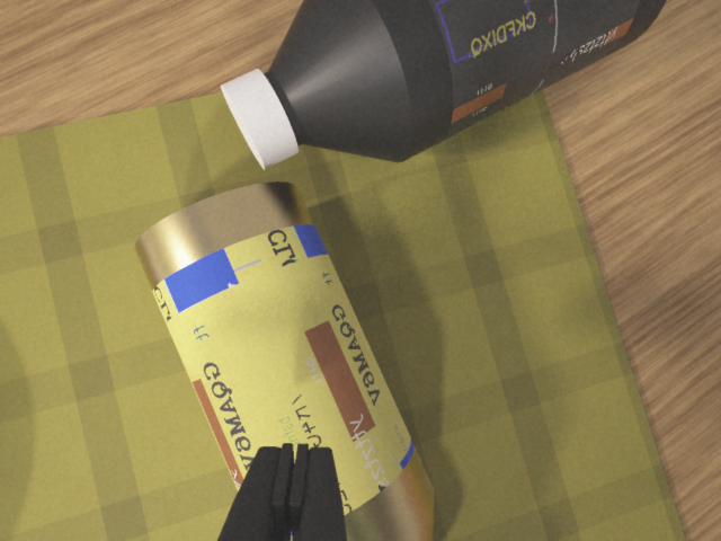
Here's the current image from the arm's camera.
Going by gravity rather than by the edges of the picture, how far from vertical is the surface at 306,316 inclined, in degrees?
63 degrees
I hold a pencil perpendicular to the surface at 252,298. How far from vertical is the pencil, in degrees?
5 degrees
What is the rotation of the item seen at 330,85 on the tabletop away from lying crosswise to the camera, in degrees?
29 degrees
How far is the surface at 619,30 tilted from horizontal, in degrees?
69 degrees
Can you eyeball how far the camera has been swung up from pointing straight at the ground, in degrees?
9 degrees
